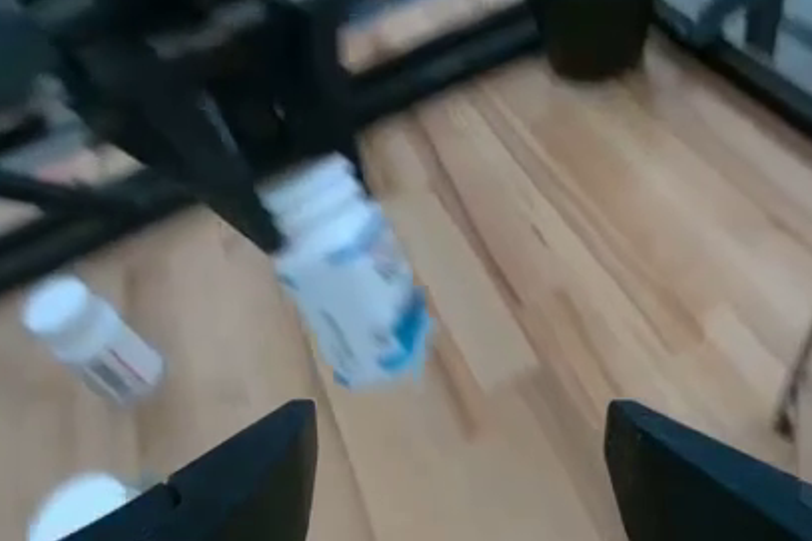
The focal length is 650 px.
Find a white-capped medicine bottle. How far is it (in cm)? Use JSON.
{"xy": [74, 320], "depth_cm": 41.4}
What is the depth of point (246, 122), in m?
0.564
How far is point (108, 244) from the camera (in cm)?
59.8
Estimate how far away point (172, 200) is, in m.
0.591
